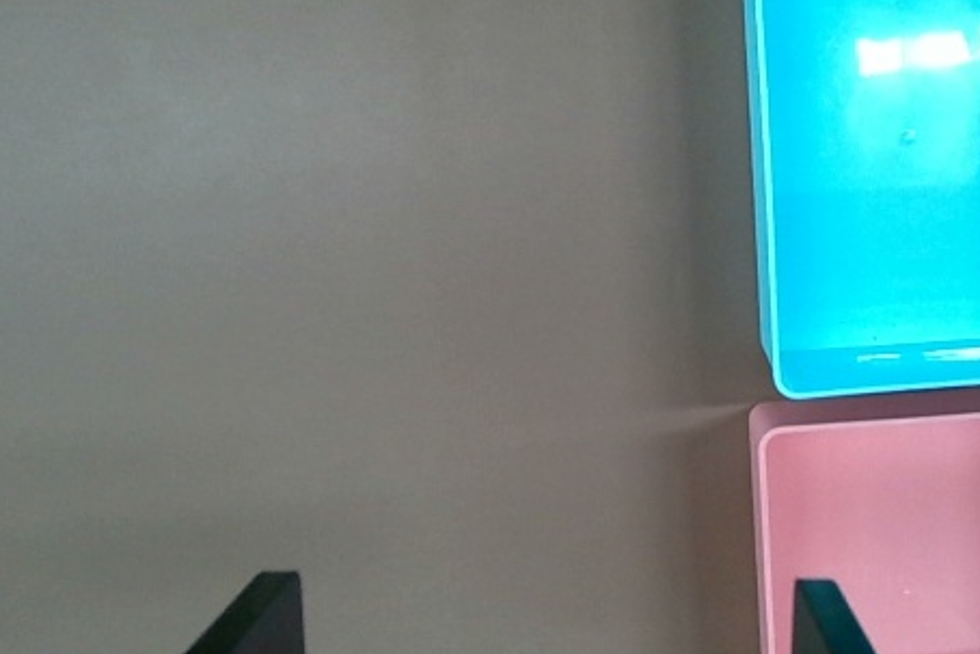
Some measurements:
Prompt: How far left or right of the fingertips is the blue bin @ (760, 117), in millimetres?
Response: Right 107 millimetres

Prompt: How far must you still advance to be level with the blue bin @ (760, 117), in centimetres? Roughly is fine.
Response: About 37 centimetres

